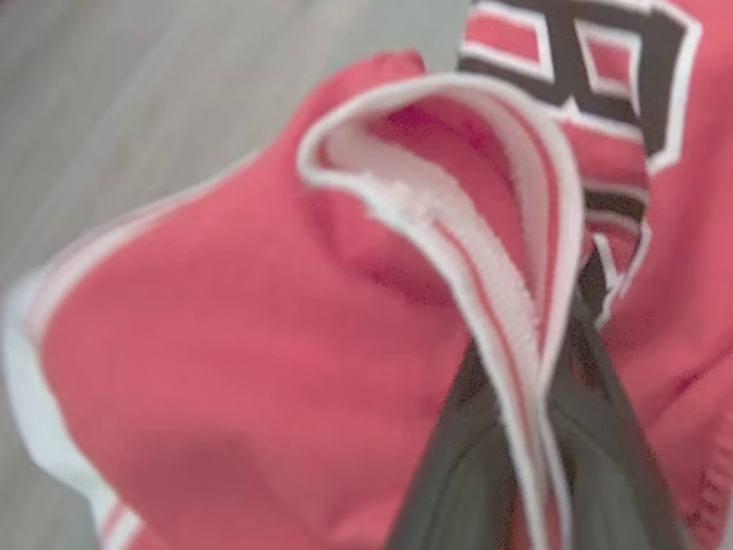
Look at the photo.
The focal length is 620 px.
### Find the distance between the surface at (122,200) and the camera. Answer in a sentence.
I'd say 0.94 m.

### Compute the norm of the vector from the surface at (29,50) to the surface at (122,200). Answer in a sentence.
It's about 0.56 m.

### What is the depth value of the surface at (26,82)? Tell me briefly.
Looks like 1.24 m.

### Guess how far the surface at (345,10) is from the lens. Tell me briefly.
Estimated at 0.93 m.

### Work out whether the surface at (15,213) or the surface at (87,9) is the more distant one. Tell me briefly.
The surface at (87,9).

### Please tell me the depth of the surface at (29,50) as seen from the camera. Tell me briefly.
Looks like 1.30 m.

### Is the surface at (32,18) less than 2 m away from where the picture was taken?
Yes

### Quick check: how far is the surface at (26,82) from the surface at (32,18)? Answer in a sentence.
They're about 0.21 m apart.

